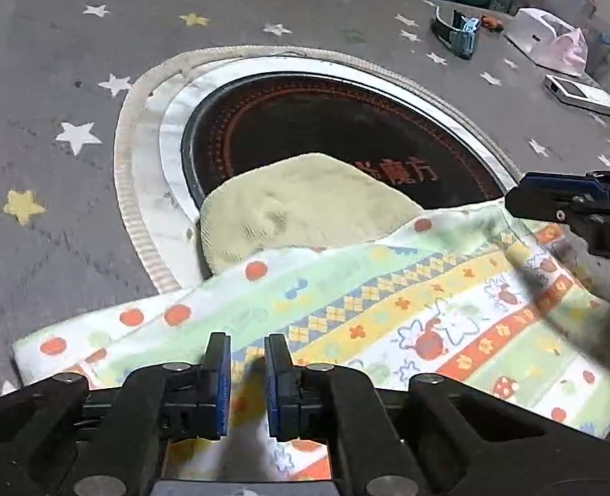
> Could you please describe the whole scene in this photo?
A brightly patterned cloth and a beige piece of fabric partly cover a round black object with red markings, which lies on a grey surface printed with white and yellow stars. Black gripper jaws reach in from the bottom edge, and another dark mechanical part enters from the right. A few small items, including a white and pink packet, sit in the top right corner.
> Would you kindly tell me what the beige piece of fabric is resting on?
It is resting on the round black object with red markings.
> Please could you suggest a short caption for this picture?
Robot gripper above a colourful cloth
> Camera-to-spot at pixel 299,344 range? Roughly is fine.
18 cm.
> Say how far the spot at pixel 566,199 is from the round black hob located at 330,139. Roughly is fine.
15 cm.
